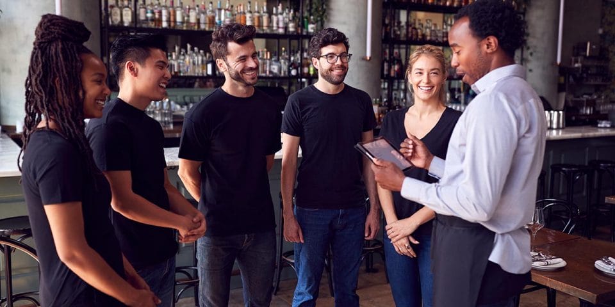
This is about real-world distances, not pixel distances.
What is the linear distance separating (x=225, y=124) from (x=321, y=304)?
6.04ft

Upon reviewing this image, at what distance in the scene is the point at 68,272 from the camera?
1414mm

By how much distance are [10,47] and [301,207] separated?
4385 mm

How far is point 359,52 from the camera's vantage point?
21.6ft

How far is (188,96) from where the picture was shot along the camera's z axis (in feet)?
25.4

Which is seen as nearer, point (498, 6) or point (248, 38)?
point (498, 6)

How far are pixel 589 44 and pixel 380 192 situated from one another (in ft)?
26.4

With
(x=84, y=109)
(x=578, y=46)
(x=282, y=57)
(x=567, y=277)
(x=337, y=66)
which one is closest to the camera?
(x=84, y=109)

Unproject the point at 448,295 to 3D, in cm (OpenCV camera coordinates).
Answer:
(43, 43, 167)

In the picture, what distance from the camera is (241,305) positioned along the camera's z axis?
3.71 metres

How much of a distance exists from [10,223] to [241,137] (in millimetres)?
1418

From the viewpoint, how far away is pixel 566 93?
898cm

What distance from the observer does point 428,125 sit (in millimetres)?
2463

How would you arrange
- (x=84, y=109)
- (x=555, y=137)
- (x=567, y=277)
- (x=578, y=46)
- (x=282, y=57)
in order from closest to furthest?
1. (x=84, y=109)
2. (x=567, y=277)
3. (x=555, y=137)
4. (x=282, y=57)
5. (x=578, y=46)

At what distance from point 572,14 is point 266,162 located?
330 inches

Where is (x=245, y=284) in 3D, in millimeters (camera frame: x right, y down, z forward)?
(-283, 599, 2520)

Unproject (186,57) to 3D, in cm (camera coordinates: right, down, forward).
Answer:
(-146, -115, 663)

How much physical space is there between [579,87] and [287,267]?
24.2ft

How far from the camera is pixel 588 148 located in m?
6.15

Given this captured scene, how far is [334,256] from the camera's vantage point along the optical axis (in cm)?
277

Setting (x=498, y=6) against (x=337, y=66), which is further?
(x=337, y=66)

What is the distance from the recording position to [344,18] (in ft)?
21.5

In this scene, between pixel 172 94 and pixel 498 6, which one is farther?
pixel 172 94
